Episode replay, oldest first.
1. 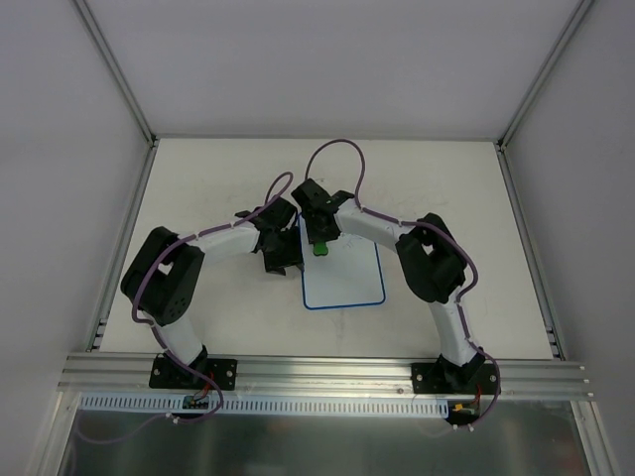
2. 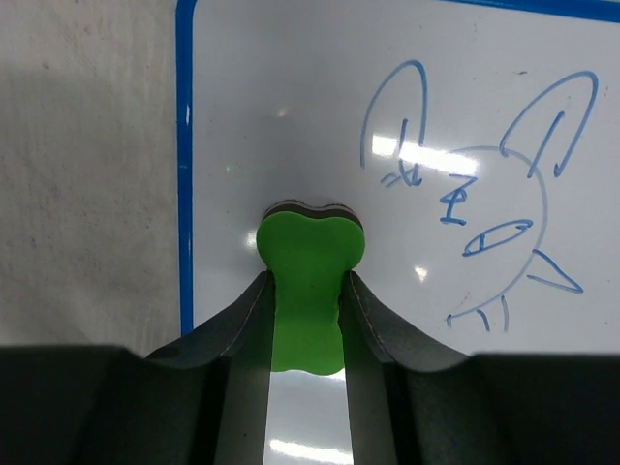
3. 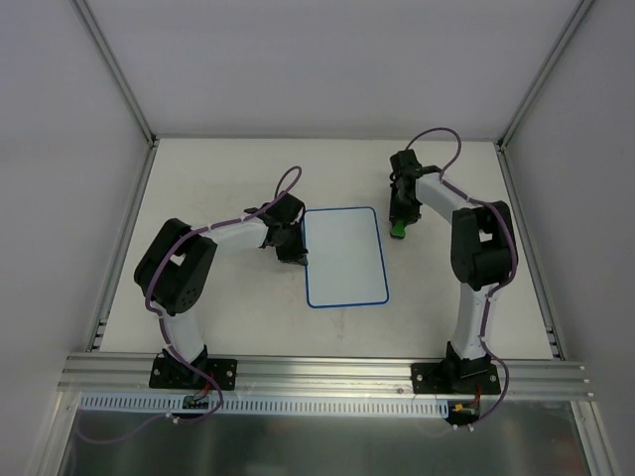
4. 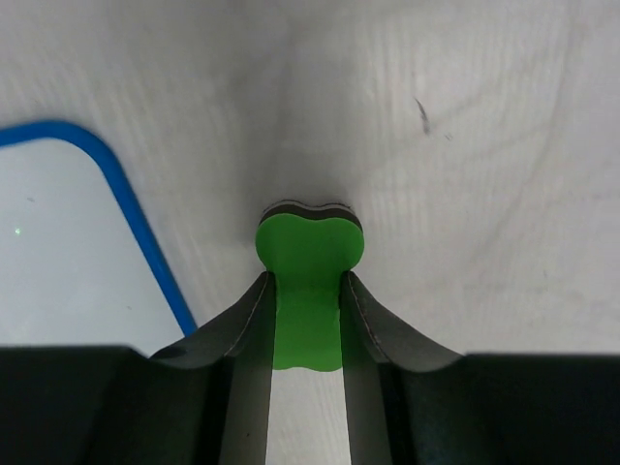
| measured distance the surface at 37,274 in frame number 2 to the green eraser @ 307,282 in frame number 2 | 125 mm |
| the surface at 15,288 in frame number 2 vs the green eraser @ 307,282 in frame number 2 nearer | The green eraser @ 307,282 in frame number 2 |
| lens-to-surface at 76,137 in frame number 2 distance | 146 mm |
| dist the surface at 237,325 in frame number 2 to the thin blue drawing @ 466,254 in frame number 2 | 114 mm |
